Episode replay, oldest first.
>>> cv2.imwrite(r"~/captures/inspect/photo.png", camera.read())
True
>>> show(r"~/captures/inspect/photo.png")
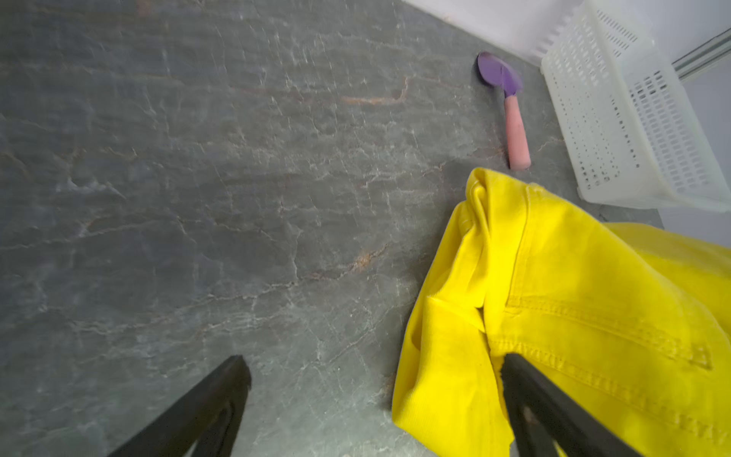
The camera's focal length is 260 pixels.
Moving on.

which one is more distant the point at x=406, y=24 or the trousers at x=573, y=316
The point at x=406, y=24
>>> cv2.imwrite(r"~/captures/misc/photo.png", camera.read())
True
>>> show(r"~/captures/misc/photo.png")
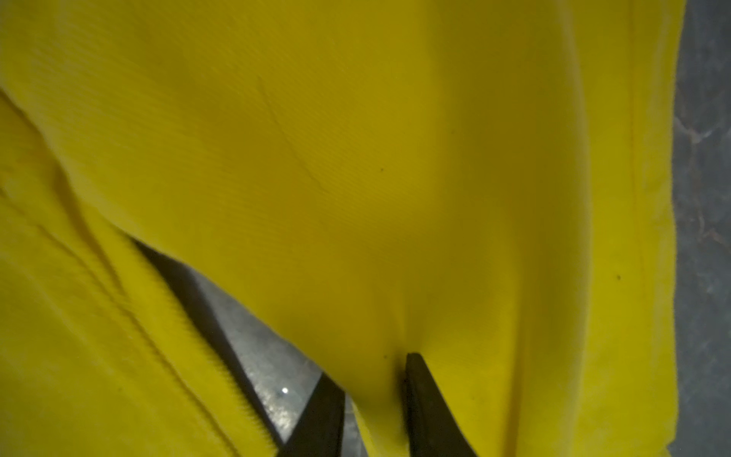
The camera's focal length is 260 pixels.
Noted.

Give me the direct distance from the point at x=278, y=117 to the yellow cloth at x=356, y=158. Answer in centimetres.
2.5 cm
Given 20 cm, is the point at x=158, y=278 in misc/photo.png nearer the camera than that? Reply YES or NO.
YES
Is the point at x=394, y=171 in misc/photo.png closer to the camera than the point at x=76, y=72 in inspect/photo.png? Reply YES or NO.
YES
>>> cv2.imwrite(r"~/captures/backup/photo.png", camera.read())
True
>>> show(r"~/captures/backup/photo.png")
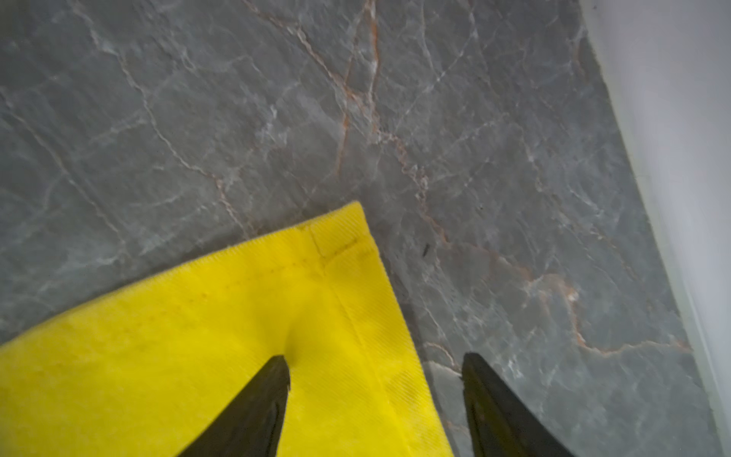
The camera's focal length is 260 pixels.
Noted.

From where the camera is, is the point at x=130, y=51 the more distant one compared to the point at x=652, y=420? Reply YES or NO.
NO
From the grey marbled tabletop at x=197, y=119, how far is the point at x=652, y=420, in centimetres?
29.0 cm
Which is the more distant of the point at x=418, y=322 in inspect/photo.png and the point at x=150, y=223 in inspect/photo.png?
The point at x=418, y=322 in inspect/photo.png
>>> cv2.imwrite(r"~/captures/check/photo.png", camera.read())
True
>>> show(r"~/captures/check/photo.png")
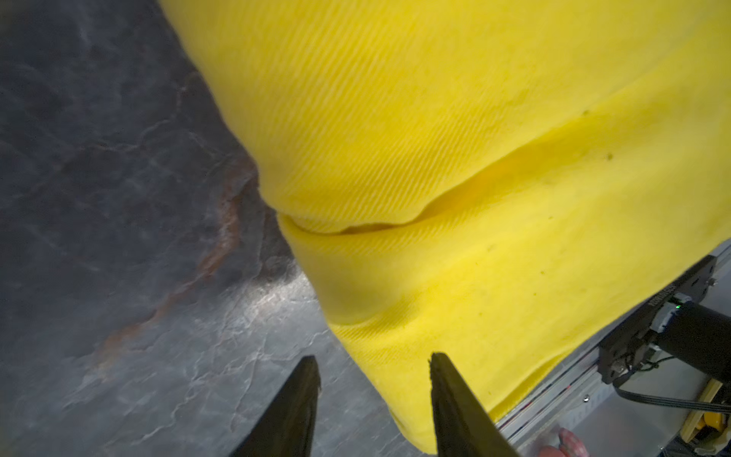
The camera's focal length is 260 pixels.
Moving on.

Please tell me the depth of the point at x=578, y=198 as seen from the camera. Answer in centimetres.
11.4 cm
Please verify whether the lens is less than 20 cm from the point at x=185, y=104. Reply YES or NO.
YES
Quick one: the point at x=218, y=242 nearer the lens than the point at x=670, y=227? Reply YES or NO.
YES
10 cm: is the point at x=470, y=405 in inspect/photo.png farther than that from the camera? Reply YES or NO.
YES
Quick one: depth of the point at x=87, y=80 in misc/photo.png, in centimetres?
5.9 cm
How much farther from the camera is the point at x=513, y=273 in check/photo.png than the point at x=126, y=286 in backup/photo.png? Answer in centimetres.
4.2 cm
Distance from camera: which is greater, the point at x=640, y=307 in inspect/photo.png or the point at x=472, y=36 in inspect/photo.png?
The point at x=472, y=36 in inspect/photo.png
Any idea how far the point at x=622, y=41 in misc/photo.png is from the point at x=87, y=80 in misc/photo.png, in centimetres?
16.2 cm
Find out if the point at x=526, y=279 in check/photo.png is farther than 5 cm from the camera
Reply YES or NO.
YES
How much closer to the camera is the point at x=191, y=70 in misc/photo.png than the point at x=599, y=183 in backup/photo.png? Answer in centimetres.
6.5 cm
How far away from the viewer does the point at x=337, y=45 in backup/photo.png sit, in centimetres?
9.4 cm
